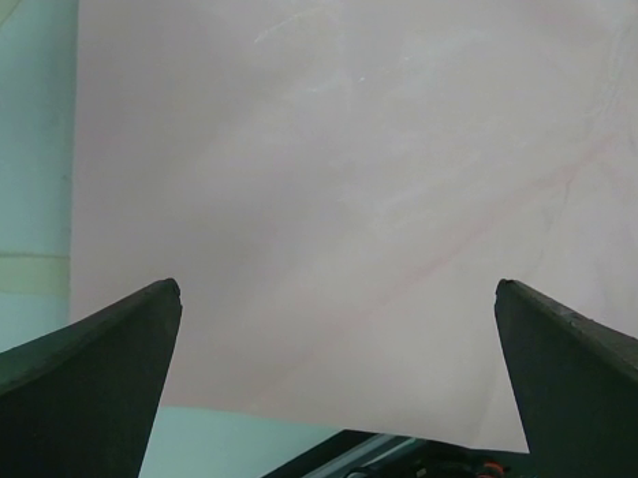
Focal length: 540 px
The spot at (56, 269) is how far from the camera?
I'd say 29.8 centimeters.
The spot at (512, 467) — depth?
39.9 centimeters or so.
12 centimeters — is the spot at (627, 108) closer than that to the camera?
No
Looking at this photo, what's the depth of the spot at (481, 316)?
33.9 centimeters or so.
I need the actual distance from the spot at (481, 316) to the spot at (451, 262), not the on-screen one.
Best guess: 4.7 centimeters.
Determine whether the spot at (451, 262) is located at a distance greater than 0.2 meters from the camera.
Yes
